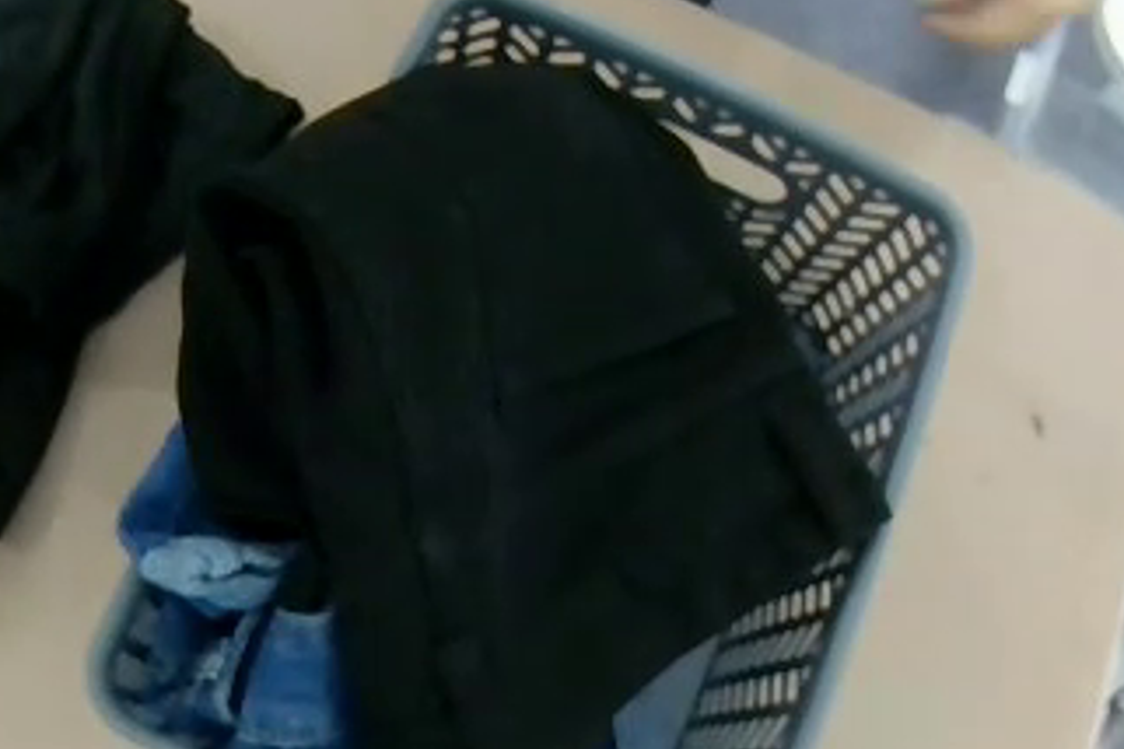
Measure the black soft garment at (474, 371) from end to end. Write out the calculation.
Real span ≈ 20.0 cm
Edge pixels: (326, 117), (653, 675)
Apparent span = √((653 − 326)² + (675 − 117)²) = 647 px
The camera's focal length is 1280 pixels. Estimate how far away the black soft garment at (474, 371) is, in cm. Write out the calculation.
Depth = focal length × real span ÷ apparent span = 1280 × 20.0 ÷ 647 = 39.6 cm
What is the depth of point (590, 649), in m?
0.387
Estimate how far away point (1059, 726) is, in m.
0.533
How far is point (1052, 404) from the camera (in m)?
0.564
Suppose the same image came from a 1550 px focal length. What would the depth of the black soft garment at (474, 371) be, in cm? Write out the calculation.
Depth = focal length × real span ÷ apparent span = 1550 × 20.0 ÷ 647 = 47.9 cm
